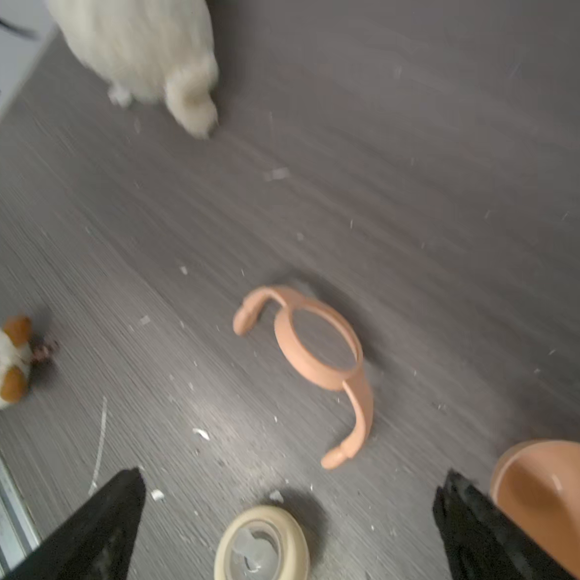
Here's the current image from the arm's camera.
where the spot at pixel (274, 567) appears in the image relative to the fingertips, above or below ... Below
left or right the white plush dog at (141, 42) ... Left
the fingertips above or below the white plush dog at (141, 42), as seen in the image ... Below
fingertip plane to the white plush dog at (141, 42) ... 27 centimetres
